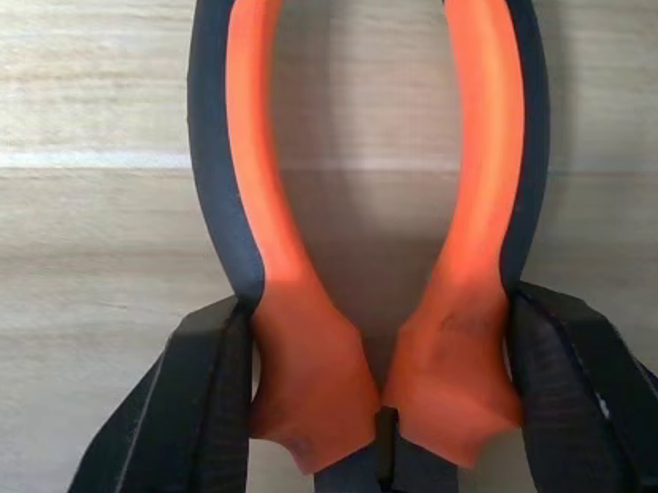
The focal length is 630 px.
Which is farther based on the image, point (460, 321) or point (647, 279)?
point (647, 279)

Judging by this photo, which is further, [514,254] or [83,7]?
[83,7]

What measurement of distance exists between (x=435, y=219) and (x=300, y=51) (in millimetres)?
40

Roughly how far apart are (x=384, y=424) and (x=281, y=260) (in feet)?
0.09

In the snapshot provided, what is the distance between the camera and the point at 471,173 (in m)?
0.10

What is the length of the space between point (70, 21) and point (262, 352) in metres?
0.07

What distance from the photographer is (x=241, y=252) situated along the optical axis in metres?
0.09

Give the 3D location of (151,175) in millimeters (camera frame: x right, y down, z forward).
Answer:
(-32, -13, 113)

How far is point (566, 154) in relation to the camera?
4.57 inches

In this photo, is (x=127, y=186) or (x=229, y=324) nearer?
(x=229, y=324)

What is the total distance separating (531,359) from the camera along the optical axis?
0.284 ft

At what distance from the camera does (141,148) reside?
114mm

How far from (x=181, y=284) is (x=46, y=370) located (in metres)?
0.03

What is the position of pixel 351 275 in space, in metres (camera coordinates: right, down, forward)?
(0.004, 0.005, 0.111)

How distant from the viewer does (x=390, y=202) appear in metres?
0.11

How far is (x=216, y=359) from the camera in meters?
0.07

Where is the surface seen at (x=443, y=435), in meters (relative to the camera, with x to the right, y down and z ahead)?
(0.016, 0.027, 0.089)

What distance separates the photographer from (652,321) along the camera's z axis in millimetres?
113

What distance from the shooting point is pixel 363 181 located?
0.373 feet

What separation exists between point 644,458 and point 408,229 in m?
0.06

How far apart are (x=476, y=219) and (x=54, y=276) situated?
73mm
